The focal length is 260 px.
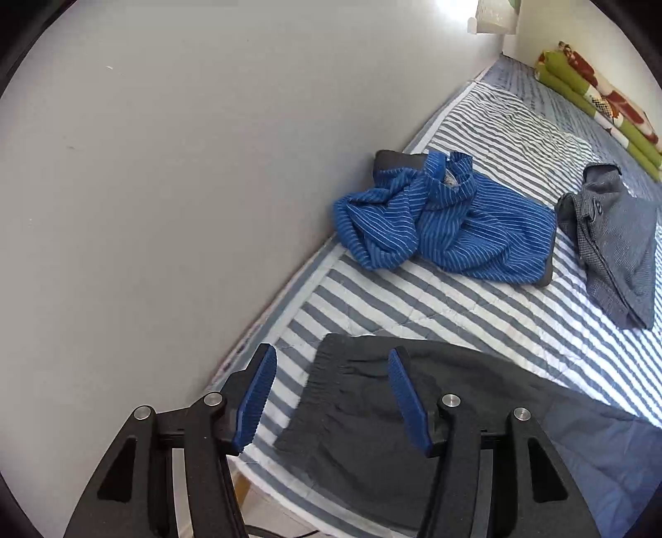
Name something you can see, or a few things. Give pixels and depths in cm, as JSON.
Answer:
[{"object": "bed", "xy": [497, 315], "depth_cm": 24.9}]

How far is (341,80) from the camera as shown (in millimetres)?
204

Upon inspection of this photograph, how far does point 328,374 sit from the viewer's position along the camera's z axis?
0.246 meters

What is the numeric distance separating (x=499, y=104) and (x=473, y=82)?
14.6cm

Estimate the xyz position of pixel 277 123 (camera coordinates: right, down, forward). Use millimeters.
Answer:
(-48, -132, 182)

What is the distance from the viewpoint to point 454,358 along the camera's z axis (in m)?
0.228

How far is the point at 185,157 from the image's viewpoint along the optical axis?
0.449 feet

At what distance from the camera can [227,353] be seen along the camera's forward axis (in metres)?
0.263

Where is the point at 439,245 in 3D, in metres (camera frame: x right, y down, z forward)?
(0.113, -0.038, 0.254)

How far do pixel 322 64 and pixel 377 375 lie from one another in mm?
309

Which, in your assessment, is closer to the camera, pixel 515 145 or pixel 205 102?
pixel 205 102

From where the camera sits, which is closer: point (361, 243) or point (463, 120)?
point (361, 243)

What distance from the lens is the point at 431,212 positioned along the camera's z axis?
25.1 centimetres

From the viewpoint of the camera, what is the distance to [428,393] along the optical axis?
0.075 m

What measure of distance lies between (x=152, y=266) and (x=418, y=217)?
25.2 centimetres

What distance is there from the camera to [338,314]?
0.896ft

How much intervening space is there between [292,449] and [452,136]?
0.541 m

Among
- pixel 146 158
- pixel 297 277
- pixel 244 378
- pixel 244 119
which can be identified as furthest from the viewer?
pixel 297 277
